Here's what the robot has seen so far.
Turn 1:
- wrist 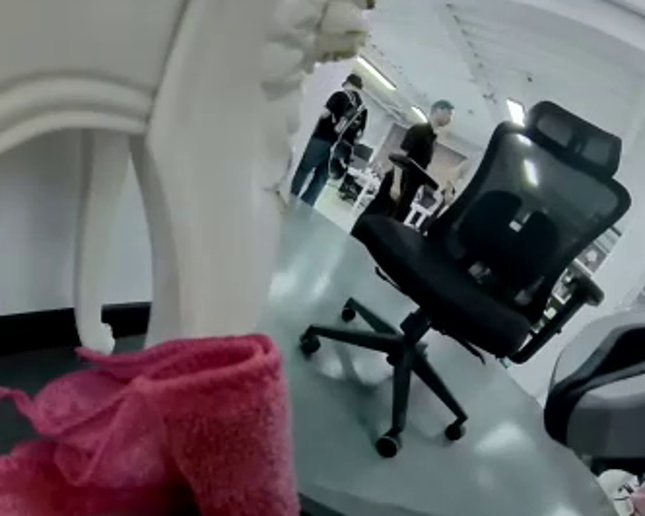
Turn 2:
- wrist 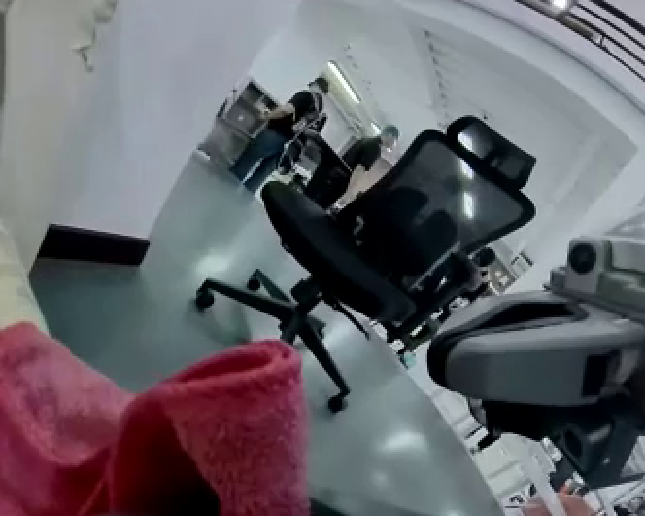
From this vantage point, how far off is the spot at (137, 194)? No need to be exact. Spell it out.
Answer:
seventy-two centimetres
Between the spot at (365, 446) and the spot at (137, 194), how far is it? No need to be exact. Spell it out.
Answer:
one hundred seventeen centimetres
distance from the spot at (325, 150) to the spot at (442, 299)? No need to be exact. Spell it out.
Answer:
fifty-eight centimetres
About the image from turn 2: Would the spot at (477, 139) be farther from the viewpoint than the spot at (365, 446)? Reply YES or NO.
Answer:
YES
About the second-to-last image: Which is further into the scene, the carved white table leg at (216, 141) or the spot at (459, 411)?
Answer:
the spot at (459, 411)
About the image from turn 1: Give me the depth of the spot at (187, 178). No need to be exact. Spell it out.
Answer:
twelve centimetres
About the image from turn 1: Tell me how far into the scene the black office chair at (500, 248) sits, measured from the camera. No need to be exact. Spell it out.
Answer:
one hundred centimetres
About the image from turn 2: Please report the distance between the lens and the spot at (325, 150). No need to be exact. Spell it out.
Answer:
one hundred centimetres
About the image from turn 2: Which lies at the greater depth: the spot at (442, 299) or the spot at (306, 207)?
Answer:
the spot at (306, 207)
